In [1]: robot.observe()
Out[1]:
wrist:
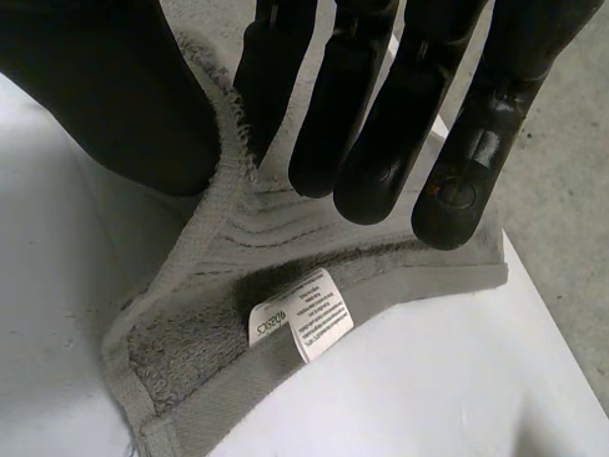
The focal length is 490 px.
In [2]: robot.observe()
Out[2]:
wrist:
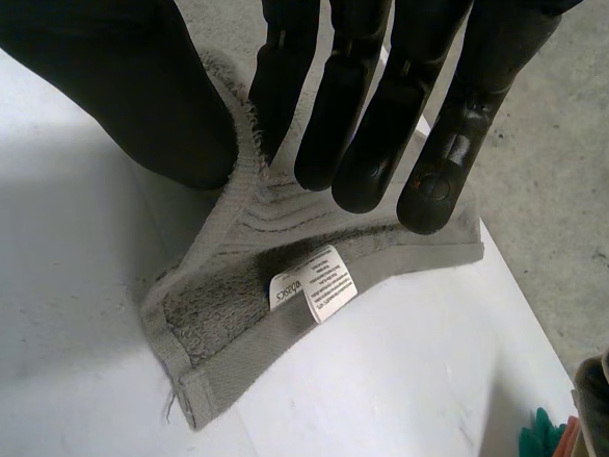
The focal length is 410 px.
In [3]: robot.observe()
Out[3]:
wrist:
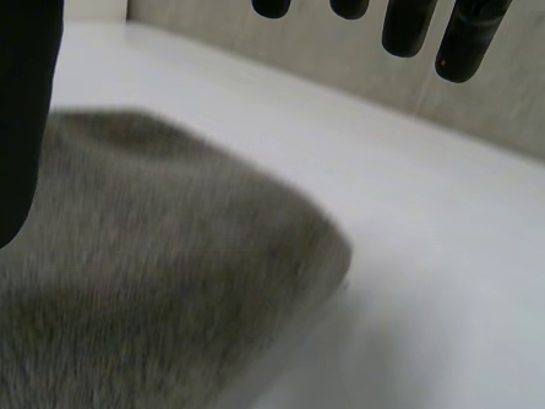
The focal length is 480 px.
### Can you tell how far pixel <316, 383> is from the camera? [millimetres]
around 212 mm

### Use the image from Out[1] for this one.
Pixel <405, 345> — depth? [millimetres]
around 271 mm

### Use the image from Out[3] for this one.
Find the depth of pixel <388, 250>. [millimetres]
around 328 mm

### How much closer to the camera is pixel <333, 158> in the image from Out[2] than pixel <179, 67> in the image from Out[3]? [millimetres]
528 mm

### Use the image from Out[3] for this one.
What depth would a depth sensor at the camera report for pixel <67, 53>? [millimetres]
around 619 mm

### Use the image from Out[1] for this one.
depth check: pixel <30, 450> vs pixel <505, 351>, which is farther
pixel <505, 351>

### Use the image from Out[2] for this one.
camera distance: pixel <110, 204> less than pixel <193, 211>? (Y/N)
Y

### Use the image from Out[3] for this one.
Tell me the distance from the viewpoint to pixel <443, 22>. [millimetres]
around 597 mm

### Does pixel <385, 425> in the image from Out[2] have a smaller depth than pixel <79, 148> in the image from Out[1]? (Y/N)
N

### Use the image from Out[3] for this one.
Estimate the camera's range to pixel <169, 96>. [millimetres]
around 538 mm

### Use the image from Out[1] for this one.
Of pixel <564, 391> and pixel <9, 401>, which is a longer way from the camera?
pixel <564, 391>

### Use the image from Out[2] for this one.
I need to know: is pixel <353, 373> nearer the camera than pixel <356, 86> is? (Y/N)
N

